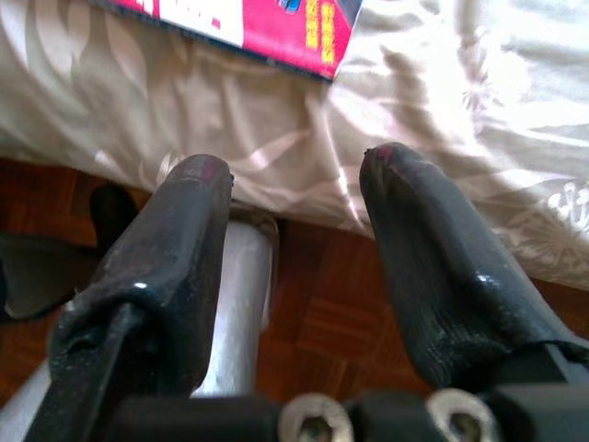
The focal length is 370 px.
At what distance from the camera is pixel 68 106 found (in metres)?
0.241

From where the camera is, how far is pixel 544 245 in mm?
263

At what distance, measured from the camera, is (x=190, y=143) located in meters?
0.247

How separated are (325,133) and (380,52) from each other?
0.057 m

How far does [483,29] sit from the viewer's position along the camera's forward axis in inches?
8.39

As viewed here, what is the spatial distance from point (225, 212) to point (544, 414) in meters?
0.068

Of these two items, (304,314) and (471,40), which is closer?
(471,40)

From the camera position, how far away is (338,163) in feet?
0.795

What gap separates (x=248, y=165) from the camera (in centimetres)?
25.2

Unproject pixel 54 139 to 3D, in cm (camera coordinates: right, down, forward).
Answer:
(-16.9, -5.6, 26.3)

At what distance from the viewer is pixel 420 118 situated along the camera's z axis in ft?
0.738

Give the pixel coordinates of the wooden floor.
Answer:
(313,336)

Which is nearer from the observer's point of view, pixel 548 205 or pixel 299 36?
pixel 299 36

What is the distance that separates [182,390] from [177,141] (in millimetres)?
208

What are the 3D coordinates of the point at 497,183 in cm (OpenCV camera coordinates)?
(13.6, -2.2, 23.8)

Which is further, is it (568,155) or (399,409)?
(568,155)

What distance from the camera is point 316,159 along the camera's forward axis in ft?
0.796

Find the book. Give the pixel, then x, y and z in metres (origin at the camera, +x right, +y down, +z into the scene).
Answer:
(249,22), at (-0.022, -0.108, 0.202)

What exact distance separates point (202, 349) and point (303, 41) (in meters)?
0.187
